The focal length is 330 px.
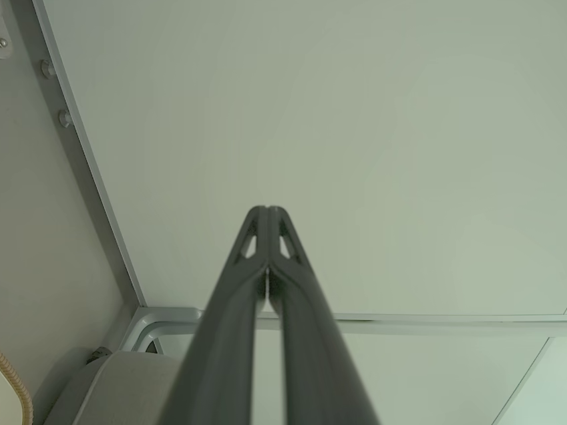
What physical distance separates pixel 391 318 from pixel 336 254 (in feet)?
0.799

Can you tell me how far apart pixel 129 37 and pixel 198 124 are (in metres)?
0.175

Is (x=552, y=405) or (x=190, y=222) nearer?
(x=190, y=222)

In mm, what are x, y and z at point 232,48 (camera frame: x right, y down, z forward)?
(-79, -258, 499)

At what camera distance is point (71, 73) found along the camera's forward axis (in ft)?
1.715

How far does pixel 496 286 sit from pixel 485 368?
0.975ft

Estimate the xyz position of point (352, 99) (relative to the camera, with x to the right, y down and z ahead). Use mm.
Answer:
(113, -186, 539)

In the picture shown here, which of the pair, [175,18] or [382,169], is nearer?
[175,18]

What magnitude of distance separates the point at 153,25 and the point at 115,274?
0.614 m

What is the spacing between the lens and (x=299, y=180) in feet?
2.093

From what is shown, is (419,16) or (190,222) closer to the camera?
(419,16)

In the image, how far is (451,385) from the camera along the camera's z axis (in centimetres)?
94.2

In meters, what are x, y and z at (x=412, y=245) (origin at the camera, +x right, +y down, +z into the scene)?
(0.266, 0.069, 0.704)

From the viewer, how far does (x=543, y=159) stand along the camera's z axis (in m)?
0.562

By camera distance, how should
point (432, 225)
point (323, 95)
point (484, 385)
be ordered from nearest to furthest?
point (323, 95) < point (432, 225) < point (484, 385)

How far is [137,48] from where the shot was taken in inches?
19.63

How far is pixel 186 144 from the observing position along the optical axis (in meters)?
0.597

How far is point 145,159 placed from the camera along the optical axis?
2.018 feet

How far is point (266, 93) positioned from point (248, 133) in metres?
0.080

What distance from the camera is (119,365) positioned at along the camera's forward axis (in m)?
0.615

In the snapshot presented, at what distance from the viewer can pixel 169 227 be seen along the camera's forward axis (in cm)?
71.0

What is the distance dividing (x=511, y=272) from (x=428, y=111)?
16.20 inches

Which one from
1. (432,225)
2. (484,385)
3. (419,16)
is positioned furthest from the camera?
(484,385)
